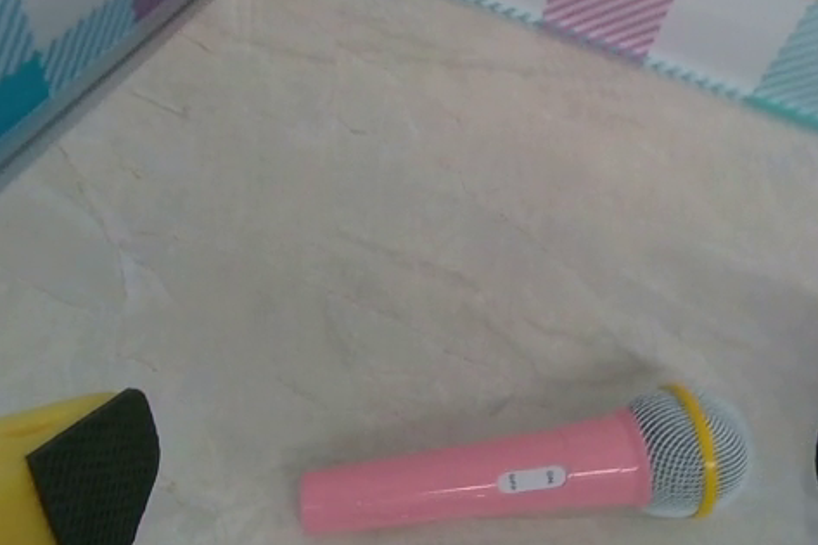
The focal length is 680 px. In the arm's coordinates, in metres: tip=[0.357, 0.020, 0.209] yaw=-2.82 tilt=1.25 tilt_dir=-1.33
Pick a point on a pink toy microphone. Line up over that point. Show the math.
Pink toy microphone: at (517, 474)
Spot straight below the gripper: below the image
Offset right in the image ≈ 0.050 m
Offset up in the image ≈ 0.059 m
Image right, in the arm's axes = (cos(yaw), sin(yaw)) = (cos(-2.82), sin(-2.82)) = (-0.949, -0.316)
Image up, in the arm's axes = (-sin(yaw), cos(yaw)) = (0.316, -0.949)
Move = offset right · image right + offset up · image up = 0.050 · (-0.949, -0.316) + 0.059 · (0.316, -0.949) = (-0.029, -0.072) m
Target = tip + move = (0.357, 0.020) + (-0.029, -0.072) = (0.328, -0.052) m
Length of the move = √((-0.029)² + (-0.072)²) = 0.078 m
Lined up already (within 0.02 m)? 0.078 ≥ 0.02, so no
